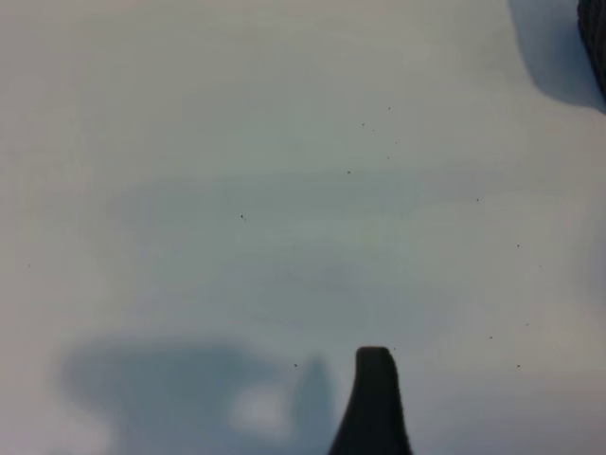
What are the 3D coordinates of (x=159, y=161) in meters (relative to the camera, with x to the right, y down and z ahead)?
(-0.120, -0.043, 0.394)

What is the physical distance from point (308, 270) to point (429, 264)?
0.300 ft

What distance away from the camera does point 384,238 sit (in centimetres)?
37.6

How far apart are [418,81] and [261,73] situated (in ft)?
0.459

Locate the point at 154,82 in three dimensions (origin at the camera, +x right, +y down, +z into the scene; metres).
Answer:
(-0.133, -0.114, 0.424)

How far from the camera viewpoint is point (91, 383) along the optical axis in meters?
0.327

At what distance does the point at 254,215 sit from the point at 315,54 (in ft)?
0.549

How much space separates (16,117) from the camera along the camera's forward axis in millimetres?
404

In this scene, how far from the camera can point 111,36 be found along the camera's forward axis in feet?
1.452

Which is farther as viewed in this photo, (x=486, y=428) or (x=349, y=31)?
(x=349, y=31)

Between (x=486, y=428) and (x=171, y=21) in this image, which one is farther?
(x=171, y=21)

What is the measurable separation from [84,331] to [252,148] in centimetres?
18.4

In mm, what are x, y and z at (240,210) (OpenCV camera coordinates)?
(-53, -3, 380)

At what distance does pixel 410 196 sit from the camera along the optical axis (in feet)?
1.283

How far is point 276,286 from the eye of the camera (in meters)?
0.358

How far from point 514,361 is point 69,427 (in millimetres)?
300

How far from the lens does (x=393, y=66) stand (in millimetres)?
443

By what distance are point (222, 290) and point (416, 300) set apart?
14.1 cm

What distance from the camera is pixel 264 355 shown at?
0.339m

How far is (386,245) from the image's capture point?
0.374m
